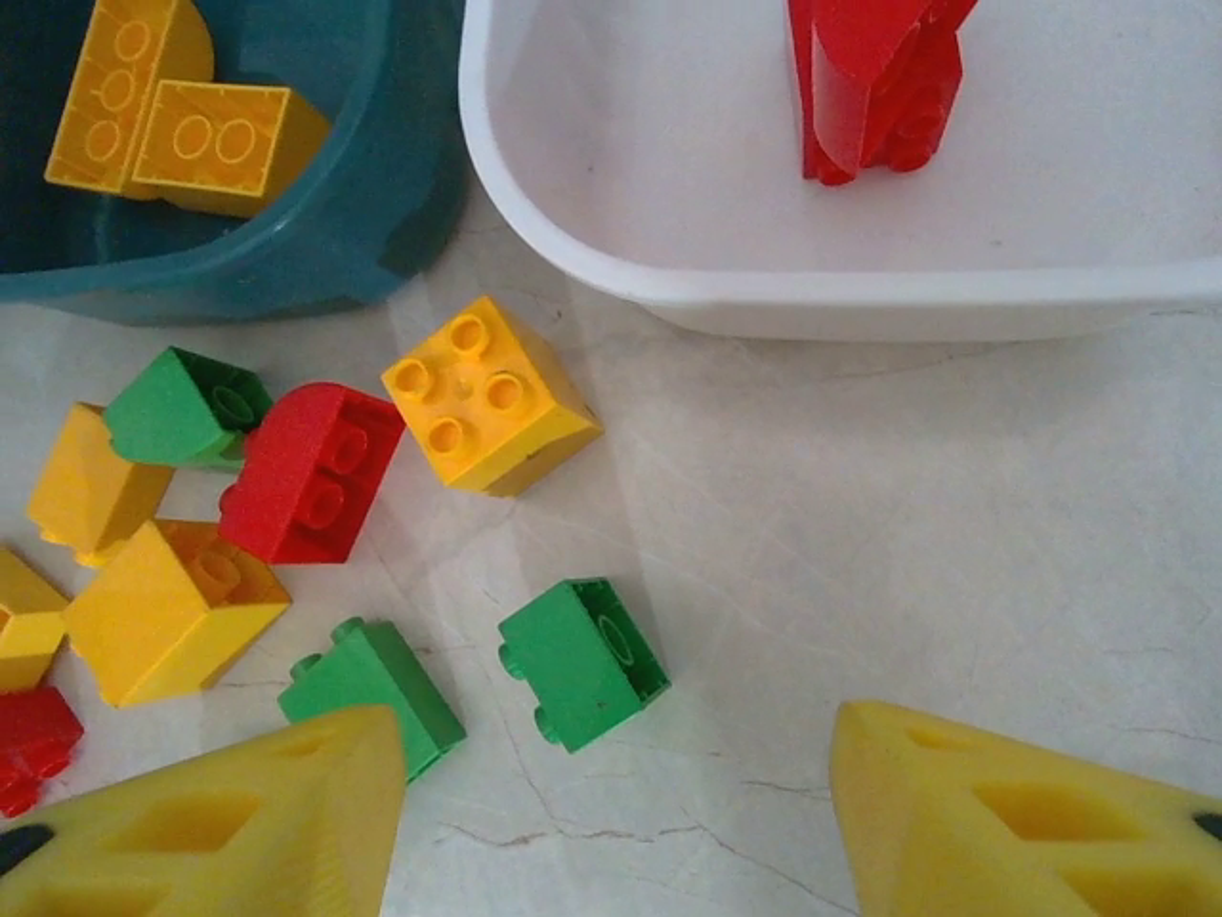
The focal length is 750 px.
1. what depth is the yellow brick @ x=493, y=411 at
16.0 centimeters.
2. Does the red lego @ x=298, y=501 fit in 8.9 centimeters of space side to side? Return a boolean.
True
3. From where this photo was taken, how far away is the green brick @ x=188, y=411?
19.4 centimeters.
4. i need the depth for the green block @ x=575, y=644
15.8 centimeters.
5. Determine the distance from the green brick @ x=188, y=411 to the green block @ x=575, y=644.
12.0 centimeters.
